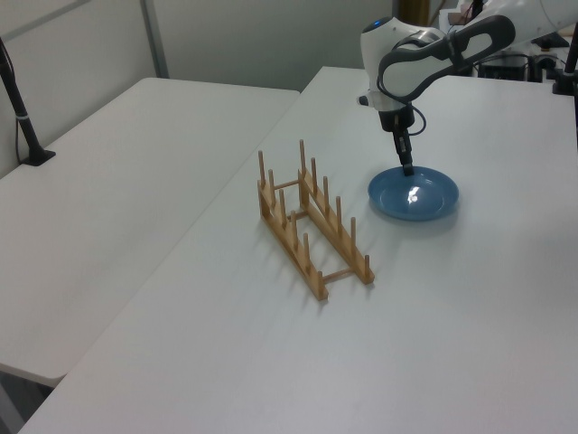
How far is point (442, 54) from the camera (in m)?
0.98
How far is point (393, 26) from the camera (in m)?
1.11
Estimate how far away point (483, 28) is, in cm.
93.4
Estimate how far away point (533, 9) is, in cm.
90.6
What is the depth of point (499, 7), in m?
0.93
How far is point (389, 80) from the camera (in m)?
1.05
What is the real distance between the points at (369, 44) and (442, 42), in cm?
18.8
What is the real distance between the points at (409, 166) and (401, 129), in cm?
10.8
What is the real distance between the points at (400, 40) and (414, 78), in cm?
13.2
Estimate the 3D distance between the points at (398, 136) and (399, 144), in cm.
1.9
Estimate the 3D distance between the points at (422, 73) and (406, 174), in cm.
32.9
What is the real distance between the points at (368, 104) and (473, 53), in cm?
31.9
